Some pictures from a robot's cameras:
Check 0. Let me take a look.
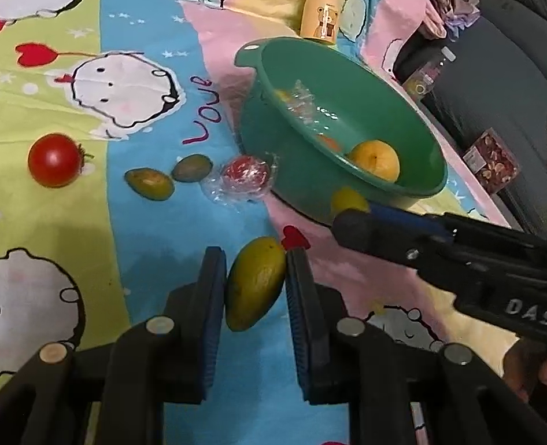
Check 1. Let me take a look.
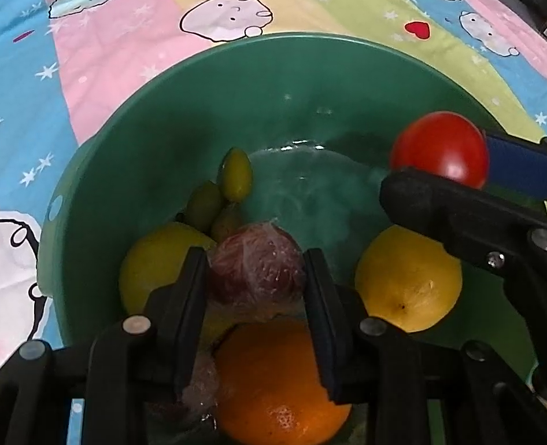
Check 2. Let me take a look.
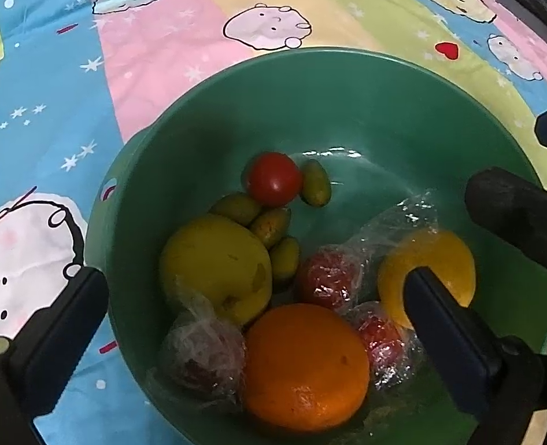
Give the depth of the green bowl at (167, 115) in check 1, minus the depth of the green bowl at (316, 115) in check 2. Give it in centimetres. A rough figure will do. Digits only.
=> -5
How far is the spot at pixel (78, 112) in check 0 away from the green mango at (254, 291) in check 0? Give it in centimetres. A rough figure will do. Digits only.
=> 20
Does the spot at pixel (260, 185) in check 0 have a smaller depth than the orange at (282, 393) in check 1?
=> No.
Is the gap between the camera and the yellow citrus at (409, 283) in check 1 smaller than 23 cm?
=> Yes.
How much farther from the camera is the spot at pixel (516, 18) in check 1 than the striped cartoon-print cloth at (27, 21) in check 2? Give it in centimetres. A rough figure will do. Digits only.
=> 10
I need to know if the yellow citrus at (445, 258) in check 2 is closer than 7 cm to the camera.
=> No.
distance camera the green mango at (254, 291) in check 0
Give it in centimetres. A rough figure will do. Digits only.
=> 11
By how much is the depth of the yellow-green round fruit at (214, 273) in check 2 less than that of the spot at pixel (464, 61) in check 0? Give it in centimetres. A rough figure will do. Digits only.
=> 62
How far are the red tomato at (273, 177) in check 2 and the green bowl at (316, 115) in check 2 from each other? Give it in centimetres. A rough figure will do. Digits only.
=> 5
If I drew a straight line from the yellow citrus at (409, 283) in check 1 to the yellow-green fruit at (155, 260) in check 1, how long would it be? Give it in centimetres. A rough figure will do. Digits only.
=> 11
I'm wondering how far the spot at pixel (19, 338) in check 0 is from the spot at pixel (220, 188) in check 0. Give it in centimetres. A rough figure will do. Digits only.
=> 17
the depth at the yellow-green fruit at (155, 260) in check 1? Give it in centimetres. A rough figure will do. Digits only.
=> 14
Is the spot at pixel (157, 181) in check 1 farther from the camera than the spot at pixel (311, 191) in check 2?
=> No.
